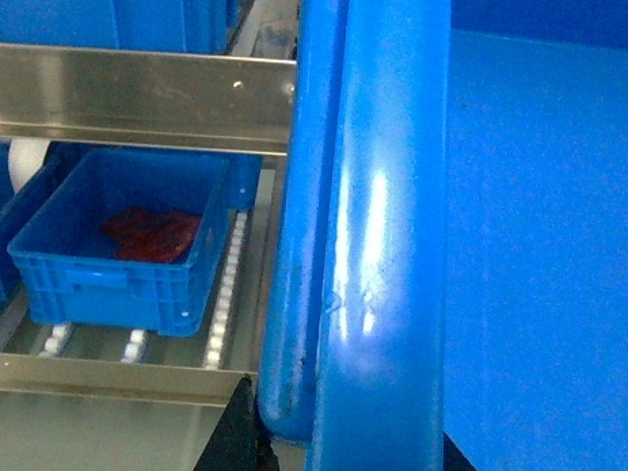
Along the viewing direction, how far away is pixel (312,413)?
Approximately 6.9cm.
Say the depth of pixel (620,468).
Approximately 21.7cm.
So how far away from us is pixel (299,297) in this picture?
Approximately 7.4cm.
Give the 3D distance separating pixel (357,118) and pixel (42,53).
Approximately 52.5cm.
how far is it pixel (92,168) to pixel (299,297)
Approximately 120.2cm.
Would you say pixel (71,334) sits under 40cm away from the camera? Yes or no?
No.
